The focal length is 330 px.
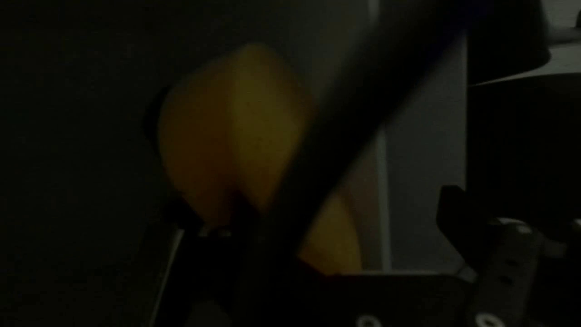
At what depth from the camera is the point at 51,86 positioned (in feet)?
1.030

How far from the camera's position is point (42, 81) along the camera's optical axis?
1.017 ft

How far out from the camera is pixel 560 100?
0.909ft

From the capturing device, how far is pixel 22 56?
11.77 inches

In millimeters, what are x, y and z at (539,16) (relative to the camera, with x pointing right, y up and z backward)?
(216, 129, -290)

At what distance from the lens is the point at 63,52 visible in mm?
313

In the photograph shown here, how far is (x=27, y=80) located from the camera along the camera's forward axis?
0.304 metres

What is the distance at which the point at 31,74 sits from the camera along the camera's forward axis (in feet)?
1.000

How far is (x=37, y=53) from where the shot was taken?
0.998ft

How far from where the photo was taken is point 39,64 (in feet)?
1.006
